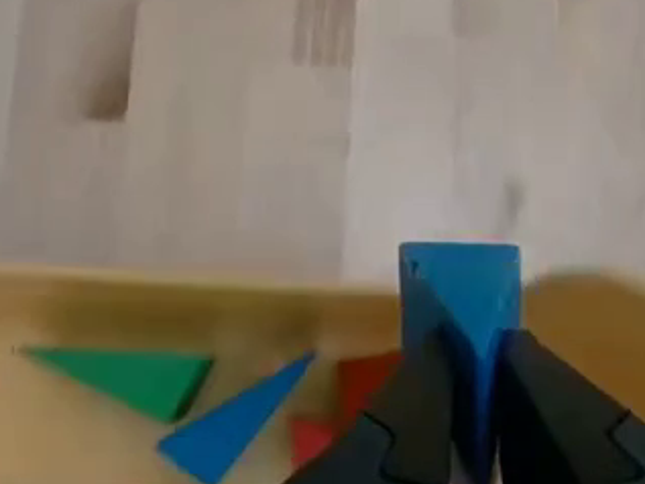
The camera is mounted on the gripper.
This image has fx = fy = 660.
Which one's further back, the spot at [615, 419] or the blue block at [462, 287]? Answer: My answer is the blue block at [462, 287].
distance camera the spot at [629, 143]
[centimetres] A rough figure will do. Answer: That's 28 cm.
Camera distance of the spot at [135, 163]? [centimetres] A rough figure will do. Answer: The depth is 29 cm.
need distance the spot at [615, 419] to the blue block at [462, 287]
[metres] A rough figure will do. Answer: Around 0.03 m.
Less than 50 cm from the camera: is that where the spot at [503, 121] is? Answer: yes
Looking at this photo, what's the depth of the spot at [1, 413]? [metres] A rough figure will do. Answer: Its depth is about 0.27 m.
